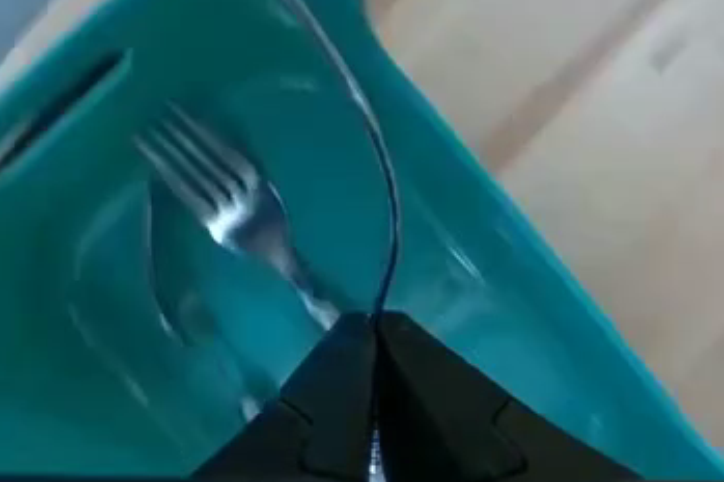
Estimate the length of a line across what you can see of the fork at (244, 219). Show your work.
True size ≈ 2.3 cm
Endpoints: (218, 244), (275, 192)
Size in pixels = √((275 - 218)² + (244 - 192)²) = 77 px
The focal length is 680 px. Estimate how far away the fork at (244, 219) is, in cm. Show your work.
Distance from the camera = focal length · true size / size in pixels = 680 · 2.3 / 77 = 20.3 cm
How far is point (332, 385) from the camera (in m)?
0.077
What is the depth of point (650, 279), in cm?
21.0
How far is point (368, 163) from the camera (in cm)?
20.8
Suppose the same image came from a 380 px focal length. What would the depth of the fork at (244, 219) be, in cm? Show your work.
Distance from the camera = focal length · true size / size in pixels = 380 · 2.3 / 77 = 11.4 cm
